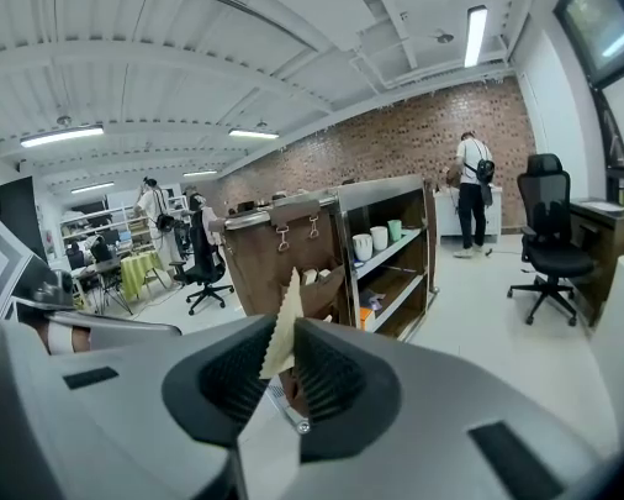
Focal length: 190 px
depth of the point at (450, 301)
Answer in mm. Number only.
1360

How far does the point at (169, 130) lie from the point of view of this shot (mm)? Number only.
2353

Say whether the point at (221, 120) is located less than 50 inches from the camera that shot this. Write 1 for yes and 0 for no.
0

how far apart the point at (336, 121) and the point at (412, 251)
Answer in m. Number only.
3.481

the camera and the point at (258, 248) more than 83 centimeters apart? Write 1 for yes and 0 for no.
0

